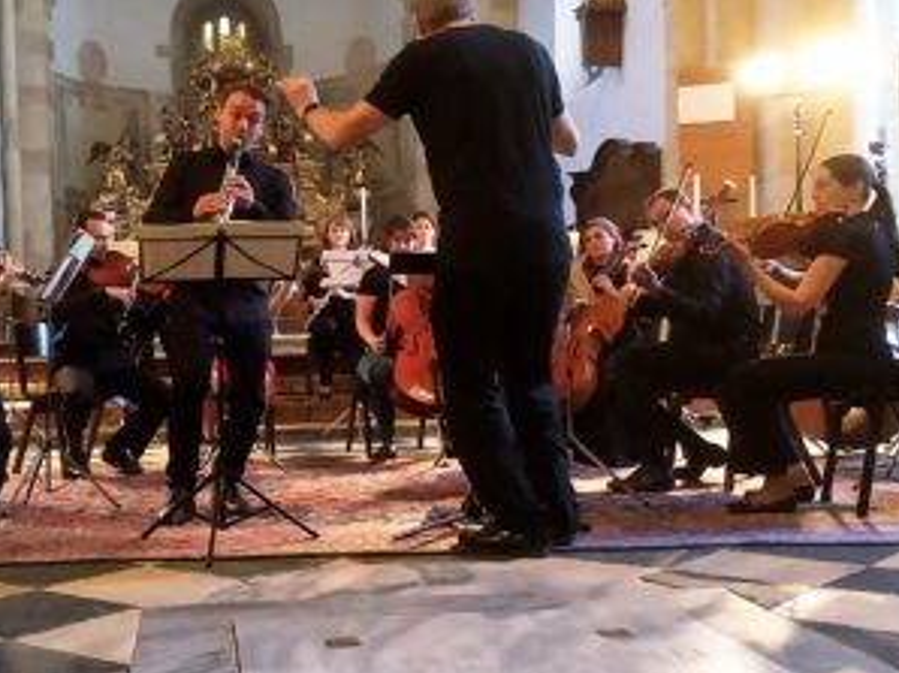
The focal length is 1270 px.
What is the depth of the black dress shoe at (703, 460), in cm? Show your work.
Edge pixels: (675, 478), (725, 449)
Physical size across the view ≈ 24.7 cm
Size in the image = √((725 - 675)² + (478 - 449)²) = 58 px
Depth = focal length · physical size / size in the image = 1270 · 24.7 / 58 = 540.8 cm
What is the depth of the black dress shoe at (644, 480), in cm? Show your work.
Edge pixels: (608, 482), (674, 481)
Physical size across the view ≈ 27.2 cm
Size in the image = √((674 - 608)² + (482 - 481)²) = 66 px
Depth = focal length · physical size / size in the image = 1270 · 27.2 / 66 = 523.4 cm
